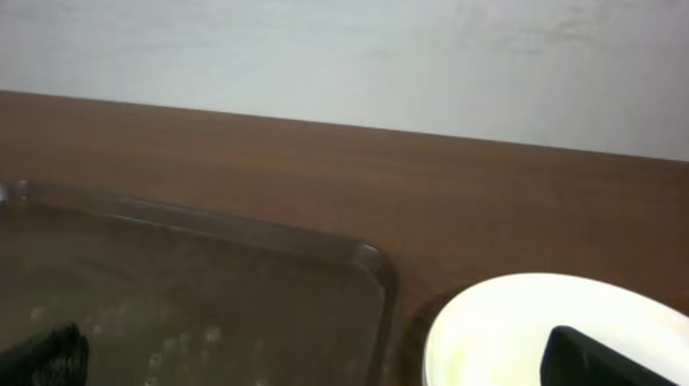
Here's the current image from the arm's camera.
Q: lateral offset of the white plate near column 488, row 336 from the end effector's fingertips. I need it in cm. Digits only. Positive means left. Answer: -11.3
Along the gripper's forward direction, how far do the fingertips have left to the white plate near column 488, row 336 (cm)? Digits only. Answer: 16.7
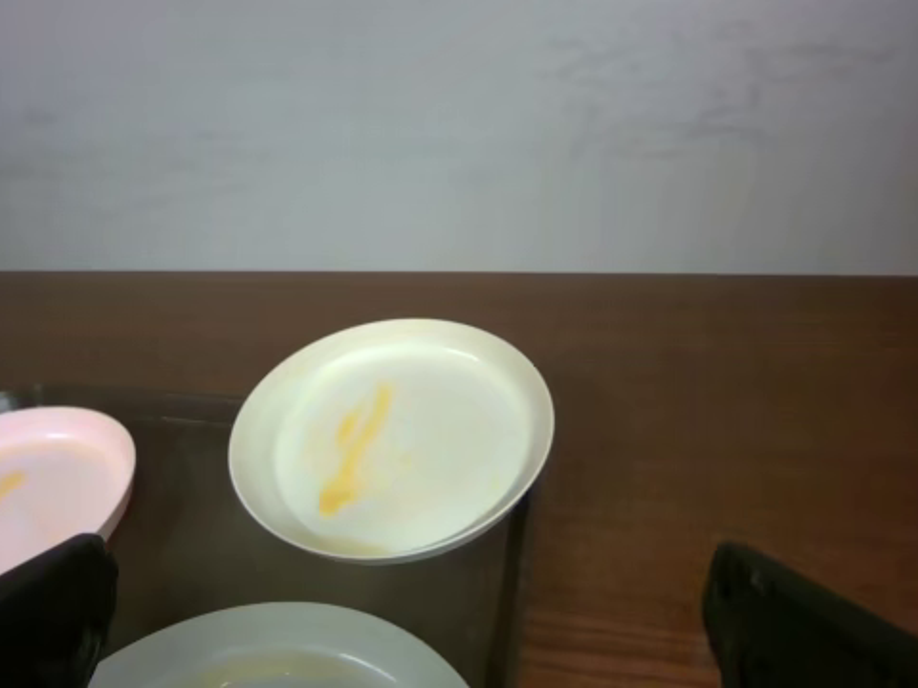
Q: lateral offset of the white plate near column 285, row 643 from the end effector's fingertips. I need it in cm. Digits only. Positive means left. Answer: 5.2
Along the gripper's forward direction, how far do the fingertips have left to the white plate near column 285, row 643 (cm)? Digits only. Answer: 11.4
